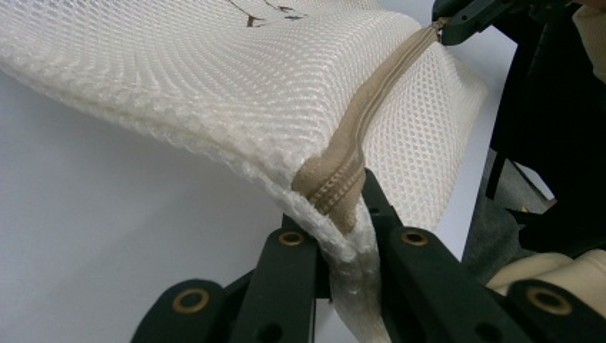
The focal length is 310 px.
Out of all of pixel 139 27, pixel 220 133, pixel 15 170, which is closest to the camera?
pixel 220 133

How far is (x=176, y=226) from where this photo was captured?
0.112 m

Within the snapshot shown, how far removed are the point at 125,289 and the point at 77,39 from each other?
0.087 m

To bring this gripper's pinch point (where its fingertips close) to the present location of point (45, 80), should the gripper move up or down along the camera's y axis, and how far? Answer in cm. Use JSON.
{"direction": "up", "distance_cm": 3.3}

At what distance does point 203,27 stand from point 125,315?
0.462ft

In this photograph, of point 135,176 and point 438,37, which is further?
point 438,37

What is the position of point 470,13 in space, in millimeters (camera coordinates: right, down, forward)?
(104, -98, 191)

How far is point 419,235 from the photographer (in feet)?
0.225

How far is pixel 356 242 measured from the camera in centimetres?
7.2

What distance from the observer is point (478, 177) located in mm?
205

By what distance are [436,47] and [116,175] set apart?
19.6 centimetres

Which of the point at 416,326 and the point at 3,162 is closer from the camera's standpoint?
the point at 416,326

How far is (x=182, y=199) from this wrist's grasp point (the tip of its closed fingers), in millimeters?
56

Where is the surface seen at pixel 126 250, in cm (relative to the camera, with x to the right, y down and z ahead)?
(-5.8, 2.6, 10.2)

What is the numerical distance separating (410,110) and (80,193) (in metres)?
0.148

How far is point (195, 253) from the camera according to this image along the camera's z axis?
110mm

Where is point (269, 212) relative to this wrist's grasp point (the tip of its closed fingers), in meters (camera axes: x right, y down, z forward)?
(-0.023, 0.009, 0.009)

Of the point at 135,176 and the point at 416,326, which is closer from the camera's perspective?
the point at 416,326

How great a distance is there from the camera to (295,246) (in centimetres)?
6.8

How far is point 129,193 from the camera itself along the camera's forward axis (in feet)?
0.366

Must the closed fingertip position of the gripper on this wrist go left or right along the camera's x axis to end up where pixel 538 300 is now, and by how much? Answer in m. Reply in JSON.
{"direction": "right", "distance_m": 0.030}

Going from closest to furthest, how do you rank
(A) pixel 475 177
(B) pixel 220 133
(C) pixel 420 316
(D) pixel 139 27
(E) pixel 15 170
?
(C) pixel 420 316 → (B) pixel 220 133 → (E) pixel 15 170 → (D) pixel 139 27 → (A) pixel 475 177

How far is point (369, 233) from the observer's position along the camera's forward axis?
0.241 ft

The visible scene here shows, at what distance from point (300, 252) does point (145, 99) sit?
57 millimetres

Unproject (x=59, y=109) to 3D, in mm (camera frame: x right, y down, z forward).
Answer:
(-94, -24, 119)

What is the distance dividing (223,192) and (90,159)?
1.91 inches

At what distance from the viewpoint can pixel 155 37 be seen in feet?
0.450
